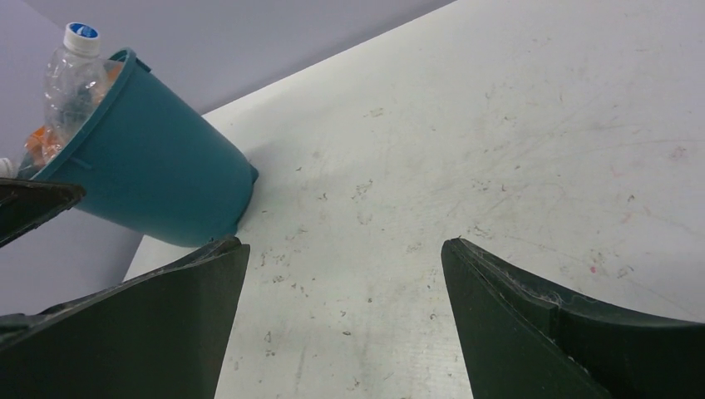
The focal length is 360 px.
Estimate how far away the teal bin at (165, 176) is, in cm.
51.7
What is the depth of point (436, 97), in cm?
51.5
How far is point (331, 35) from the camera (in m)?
0.708
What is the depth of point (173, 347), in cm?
8.9
